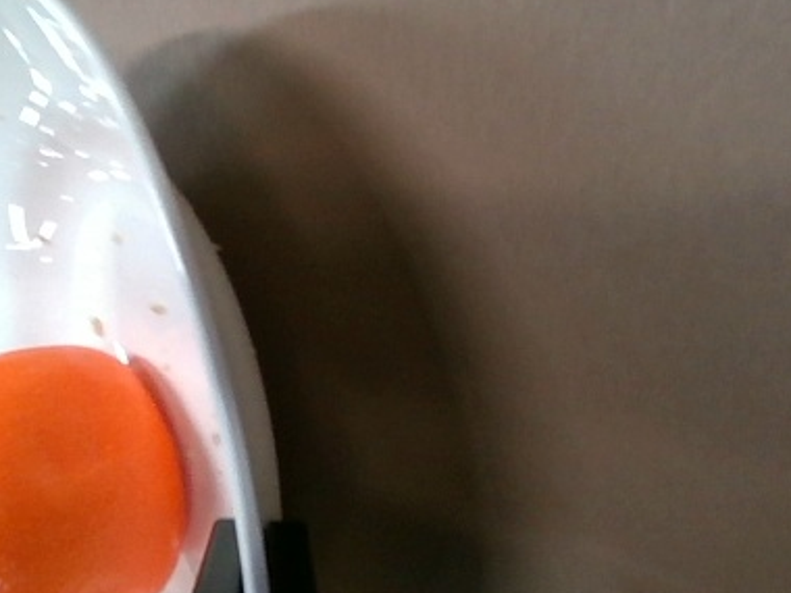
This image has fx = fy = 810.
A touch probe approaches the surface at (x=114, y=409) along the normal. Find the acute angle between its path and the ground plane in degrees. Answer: 3
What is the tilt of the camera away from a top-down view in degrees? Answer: 48
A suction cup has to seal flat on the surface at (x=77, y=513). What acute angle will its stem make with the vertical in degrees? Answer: 84
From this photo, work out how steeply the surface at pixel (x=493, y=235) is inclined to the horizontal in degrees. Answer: 0
